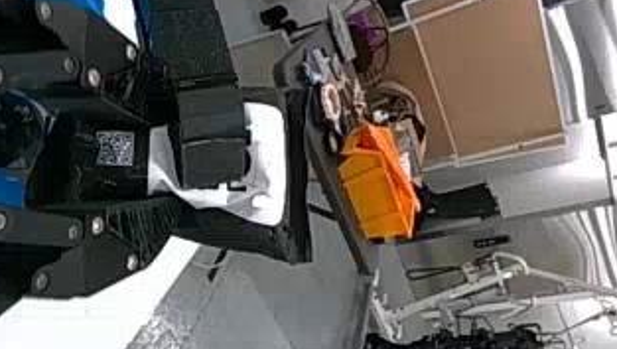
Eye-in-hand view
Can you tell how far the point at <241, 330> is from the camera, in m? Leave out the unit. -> 1.989
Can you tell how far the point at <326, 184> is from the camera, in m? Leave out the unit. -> 1.292
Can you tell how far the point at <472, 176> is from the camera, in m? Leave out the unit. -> 5.365
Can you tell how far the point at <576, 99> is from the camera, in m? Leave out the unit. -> 3.793
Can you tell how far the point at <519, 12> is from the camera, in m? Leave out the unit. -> 3.059
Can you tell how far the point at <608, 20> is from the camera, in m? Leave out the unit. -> 3.467
